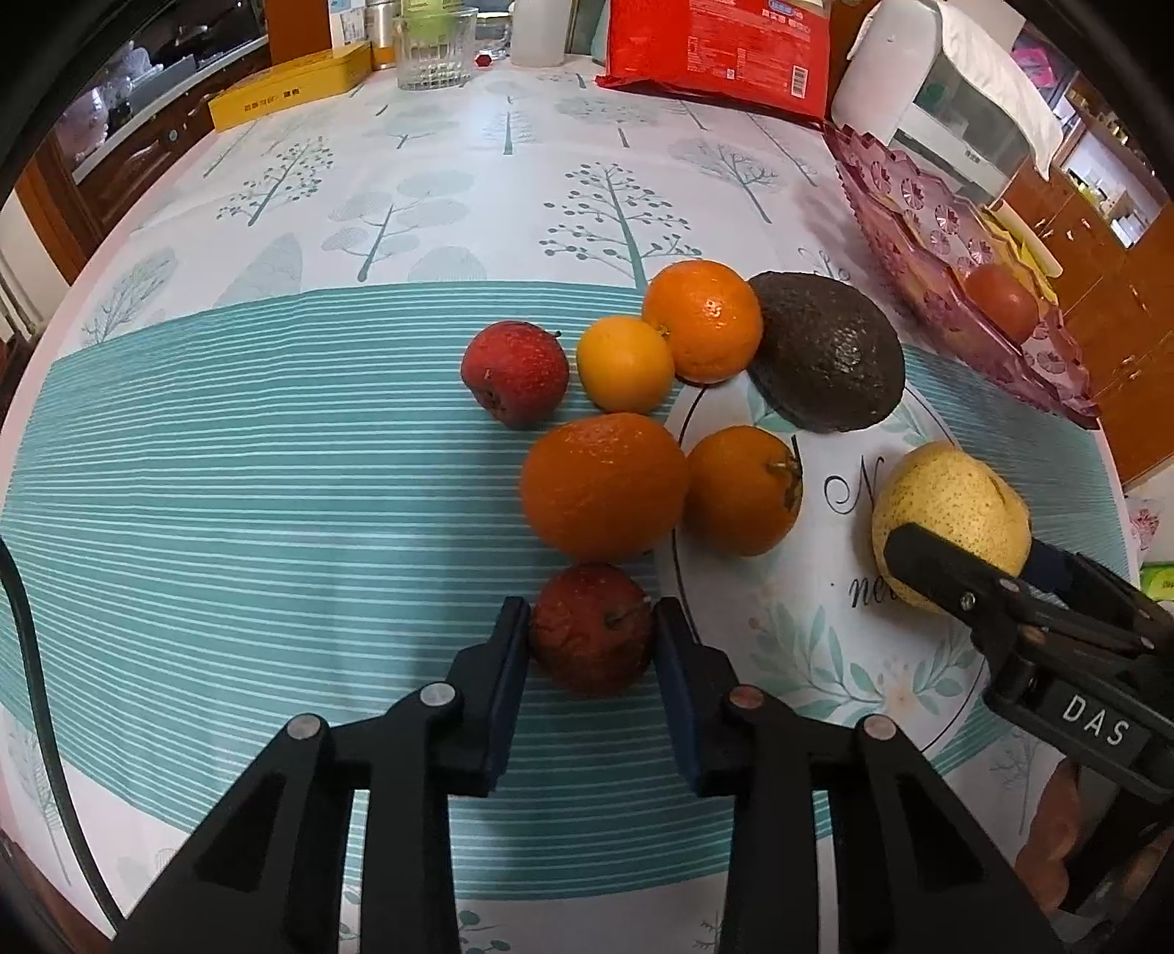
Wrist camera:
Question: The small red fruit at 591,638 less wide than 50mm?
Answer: yep

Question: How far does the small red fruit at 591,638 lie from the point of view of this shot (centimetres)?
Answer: 10.3cm or so.

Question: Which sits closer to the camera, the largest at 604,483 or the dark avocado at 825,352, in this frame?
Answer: Looks like the largest.

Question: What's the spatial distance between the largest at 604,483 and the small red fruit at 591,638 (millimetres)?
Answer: About 37mm, straight-line.

